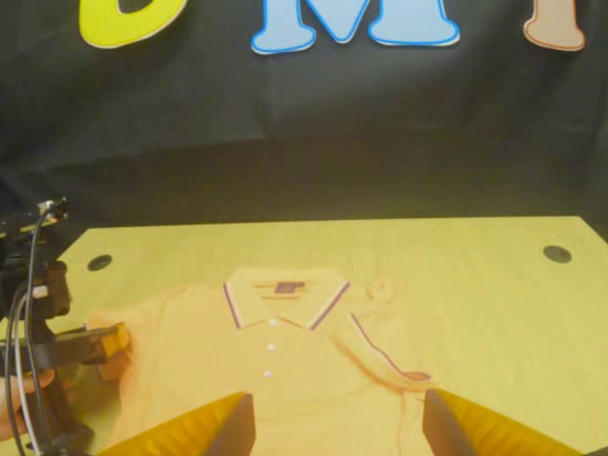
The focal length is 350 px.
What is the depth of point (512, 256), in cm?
54.2
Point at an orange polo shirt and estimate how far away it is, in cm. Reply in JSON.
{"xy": [310, 362], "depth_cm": 38.6}
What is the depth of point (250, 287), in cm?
49.1
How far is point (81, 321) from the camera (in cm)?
43.6
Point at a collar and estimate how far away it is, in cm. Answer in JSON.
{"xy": [320, 285], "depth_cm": 49.6}
